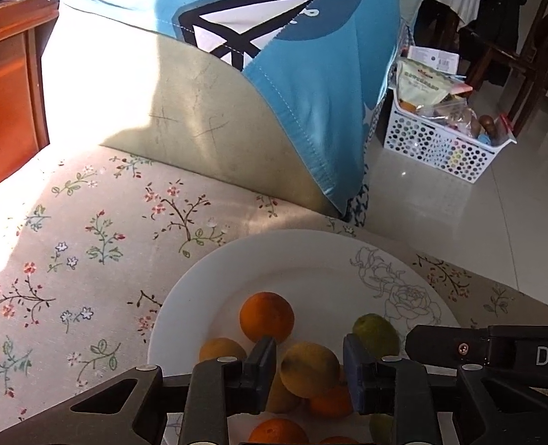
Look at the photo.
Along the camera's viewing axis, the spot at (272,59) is 24.1 cm out.
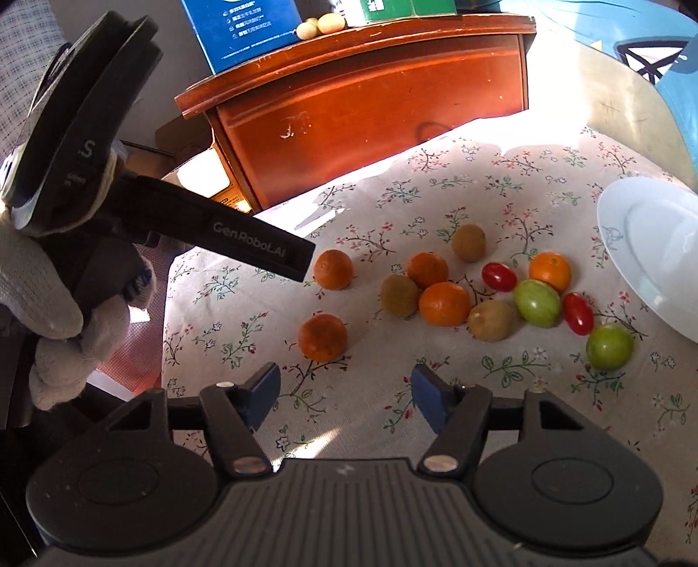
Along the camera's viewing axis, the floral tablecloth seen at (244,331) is 25.3 cm out.
